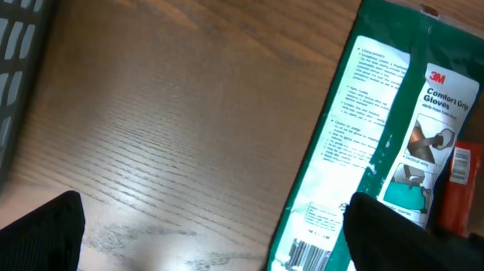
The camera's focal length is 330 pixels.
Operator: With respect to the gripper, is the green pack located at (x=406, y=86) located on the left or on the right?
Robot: Right, as far as I can tell.
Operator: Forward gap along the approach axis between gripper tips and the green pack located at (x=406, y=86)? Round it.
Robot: Approx. 0.19 metres.
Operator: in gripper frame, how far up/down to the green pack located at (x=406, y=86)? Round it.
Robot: Shift 0.05 metres down.
